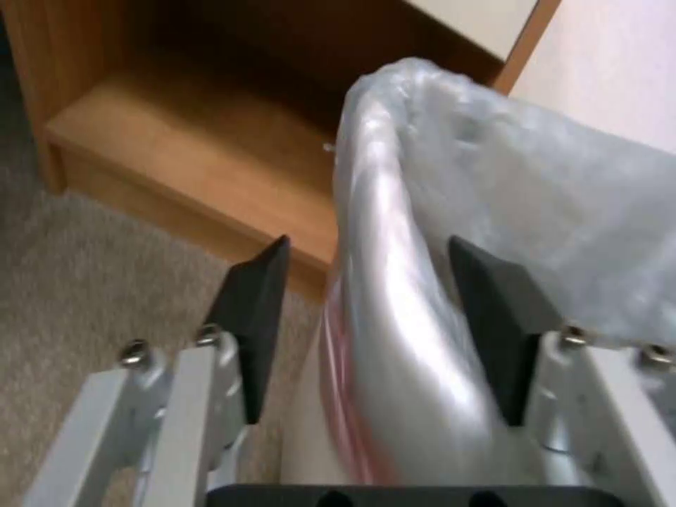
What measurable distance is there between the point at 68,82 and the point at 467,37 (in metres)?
0.409

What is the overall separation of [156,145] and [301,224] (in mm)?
186

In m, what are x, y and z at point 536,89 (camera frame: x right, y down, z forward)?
(0.344, -0.213, 0.598)

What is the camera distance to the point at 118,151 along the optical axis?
386 millimetres

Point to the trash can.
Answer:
(299, 443)

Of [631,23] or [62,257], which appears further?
[631,23]

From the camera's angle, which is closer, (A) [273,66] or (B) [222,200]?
(B) [222,200]

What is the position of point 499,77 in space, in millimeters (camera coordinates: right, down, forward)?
(117, -97, 252)

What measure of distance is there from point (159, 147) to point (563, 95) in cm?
64.2

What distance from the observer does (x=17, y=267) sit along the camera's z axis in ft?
1.150

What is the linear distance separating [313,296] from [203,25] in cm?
38.9

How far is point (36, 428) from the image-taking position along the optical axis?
297 mm

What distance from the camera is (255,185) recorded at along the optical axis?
1.413 ft

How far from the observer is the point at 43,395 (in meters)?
0.309

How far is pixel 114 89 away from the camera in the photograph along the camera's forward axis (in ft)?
1.393

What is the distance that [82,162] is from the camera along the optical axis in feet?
1.276

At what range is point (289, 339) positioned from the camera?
41.4 cm

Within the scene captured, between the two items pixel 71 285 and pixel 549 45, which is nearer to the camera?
pixel 71 285
